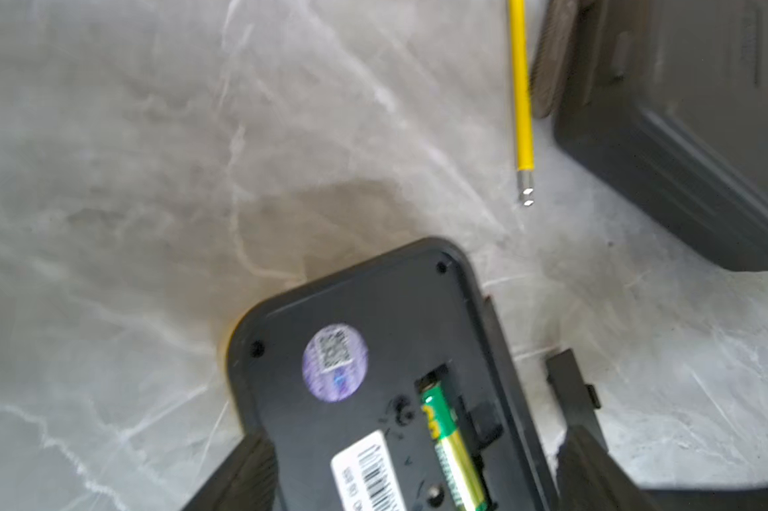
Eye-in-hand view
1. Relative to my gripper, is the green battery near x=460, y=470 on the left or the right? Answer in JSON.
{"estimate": "right"}
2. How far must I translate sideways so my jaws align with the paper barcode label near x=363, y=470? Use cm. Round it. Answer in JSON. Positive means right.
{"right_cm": -2}
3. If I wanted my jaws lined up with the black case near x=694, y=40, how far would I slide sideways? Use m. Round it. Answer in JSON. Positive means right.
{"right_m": 0.17}
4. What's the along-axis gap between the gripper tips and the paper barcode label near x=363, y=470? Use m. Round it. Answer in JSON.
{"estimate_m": 0.03}
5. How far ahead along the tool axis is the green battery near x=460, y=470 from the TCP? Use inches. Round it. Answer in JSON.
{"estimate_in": 2}
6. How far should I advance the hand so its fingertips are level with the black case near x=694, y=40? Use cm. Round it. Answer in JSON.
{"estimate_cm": 21}
